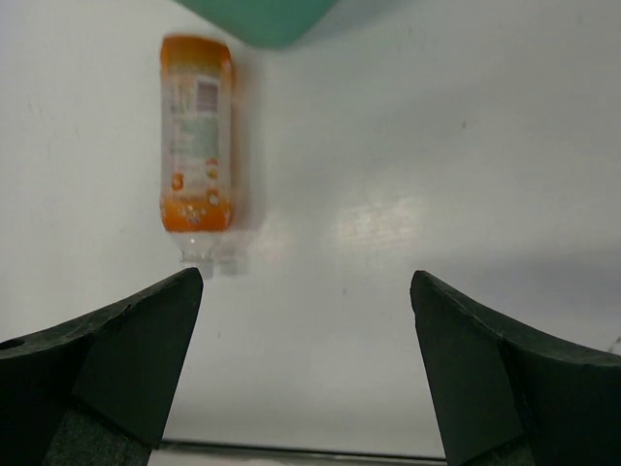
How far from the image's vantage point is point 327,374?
1.089ft

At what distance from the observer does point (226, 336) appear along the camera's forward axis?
0.38 meters

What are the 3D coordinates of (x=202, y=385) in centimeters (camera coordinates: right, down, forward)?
(-12.2, 16.2, 39.5)

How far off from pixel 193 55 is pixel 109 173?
0.694 feet

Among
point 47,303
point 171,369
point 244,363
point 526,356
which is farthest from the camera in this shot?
point 47,303

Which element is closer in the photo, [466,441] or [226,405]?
[466,441]

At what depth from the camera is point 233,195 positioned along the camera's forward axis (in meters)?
0.37

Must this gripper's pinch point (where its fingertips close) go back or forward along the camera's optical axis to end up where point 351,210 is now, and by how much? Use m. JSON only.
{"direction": "forward", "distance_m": 0.171}

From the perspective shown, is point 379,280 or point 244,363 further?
point 244,363

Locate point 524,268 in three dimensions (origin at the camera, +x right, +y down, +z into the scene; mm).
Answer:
(144, 27, 264)

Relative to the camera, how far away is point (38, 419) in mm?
66

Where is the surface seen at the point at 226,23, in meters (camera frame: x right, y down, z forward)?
(-0.074, -0.166, 0.303)

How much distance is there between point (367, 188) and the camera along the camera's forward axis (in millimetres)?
314

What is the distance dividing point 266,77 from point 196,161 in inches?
4.19

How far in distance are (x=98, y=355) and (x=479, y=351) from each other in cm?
8.4

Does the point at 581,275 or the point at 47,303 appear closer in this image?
the point at 581,275

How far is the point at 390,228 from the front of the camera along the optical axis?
306 millimetres

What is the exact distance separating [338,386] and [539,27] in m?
0.31

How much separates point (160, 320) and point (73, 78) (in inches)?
20.11

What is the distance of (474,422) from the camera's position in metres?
0.09

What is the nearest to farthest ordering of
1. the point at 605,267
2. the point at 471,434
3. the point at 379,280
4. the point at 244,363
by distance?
the point at 471,434, the point at 605,267, the point at 379,280, the point at 244,363

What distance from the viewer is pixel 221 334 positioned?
1.253ft

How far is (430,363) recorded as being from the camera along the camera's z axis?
12.4 cm

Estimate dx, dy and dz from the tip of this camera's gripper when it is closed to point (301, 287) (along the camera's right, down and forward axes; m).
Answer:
(-0.010, 0.032, 0.193)

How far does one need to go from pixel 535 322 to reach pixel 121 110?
1.542 ft

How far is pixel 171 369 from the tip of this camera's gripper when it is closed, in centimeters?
5.6

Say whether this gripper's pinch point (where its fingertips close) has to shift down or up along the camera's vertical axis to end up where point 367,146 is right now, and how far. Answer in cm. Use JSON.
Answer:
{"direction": "up", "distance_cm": 8.8}
